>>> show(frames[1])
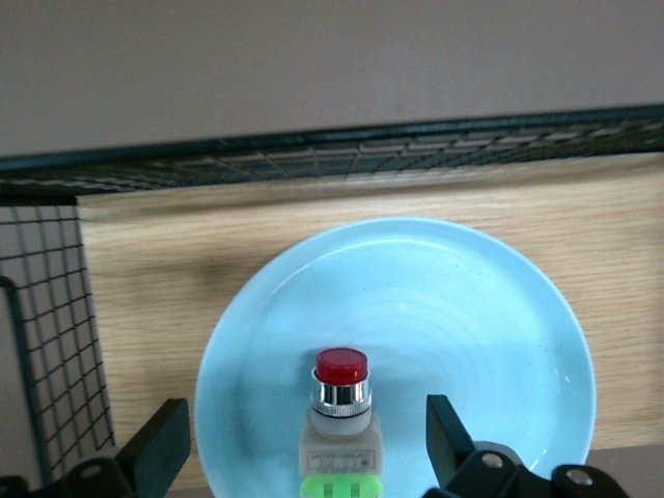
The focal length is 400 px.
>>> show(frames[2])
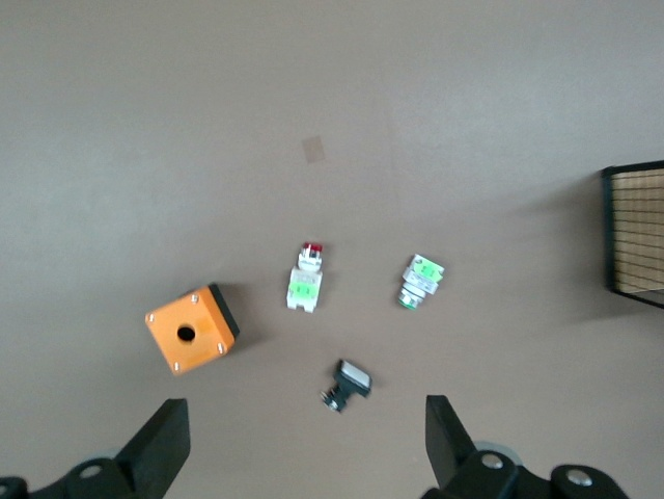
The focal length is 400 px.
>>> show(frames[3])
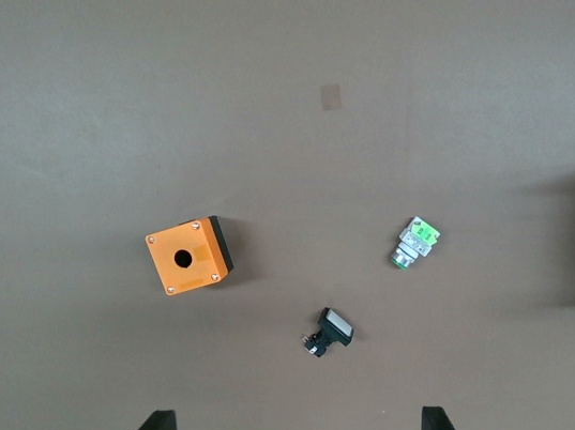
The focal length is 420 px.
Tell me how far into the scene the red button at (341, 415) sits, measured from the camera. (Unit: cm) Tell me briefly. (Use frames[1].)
18.0 cm.
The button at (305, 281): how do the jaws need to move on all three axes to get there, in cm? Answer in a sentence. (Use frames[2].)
Go 2.6 cm to the left, 0.1 cm up and 32.3 cm forward.
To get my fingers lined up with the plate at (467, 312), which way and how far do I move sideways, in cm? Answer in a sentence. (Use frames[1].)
It's 8.0 cm to the right.
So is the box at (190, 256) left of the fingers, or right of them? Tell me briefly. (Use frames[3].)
Hmm, left.
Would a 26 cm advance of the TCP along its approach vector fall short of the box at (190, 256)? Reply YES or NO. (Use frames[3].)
YES
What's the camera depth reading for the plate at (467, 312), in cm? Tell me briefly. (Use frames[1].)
Depth: 21.1 cm.
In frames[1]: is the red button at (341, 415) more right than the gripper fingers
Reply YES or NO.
YES
